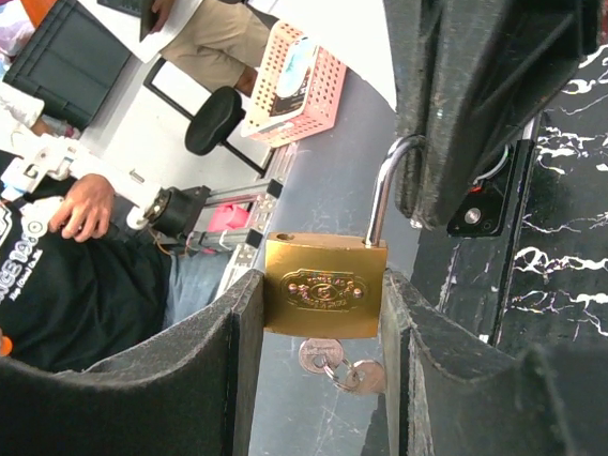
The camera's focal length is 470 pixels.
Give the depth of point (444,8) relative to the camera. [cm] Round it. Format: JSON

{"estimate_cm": 13}

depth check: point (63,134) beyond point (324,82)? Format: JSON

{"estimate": true}

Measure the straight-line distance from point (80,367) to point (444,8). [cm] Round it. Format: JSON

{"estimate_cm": 115}

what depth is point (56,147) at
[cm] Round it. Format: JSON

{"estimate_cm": 104}

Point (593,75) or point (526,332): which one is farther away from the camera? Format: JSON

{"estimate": "point (593,75)"}

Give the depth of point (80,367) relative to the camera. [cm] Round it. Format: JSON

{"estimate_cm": 107}

